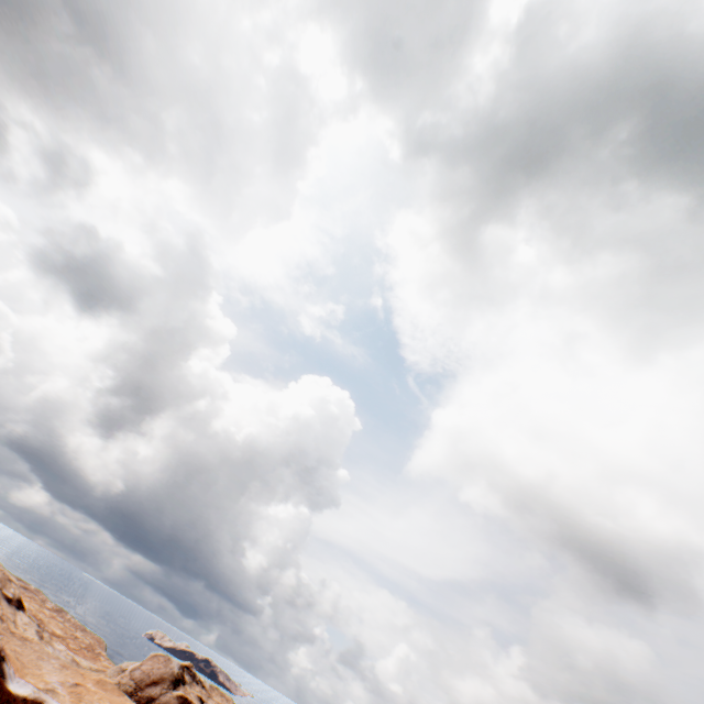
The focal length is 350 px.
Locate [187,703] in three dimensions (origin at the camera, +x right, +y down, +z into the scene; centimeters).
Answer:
(-1701, 3635, 3641)

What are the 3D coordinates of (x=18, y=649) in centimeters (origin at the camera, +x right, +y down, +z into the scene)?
(-2411, 2149, 2542)

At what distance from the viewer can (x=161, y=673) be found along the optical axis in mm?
39188

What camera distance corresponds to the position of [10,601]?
29875 mm

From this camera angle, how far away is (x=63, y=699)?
22.3 m

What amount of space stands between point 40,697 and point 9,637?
1043 centimetres

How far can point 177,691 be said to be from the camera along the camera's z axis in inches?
1490

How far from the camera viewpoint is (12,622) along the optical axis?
28.5 meters

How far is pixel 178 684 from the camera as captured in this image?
38.7 meters

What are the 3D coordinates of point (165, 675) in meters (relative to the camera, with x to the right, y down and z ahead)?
(-20.64, 35.86, 38.97)

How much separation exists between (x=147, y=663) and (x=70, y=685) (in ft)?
69.9

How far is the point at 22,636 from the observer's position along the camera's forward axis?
91.8 ft

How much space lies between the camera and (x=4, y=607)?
2873cm

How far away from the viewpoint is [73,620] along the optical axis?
1948 inches
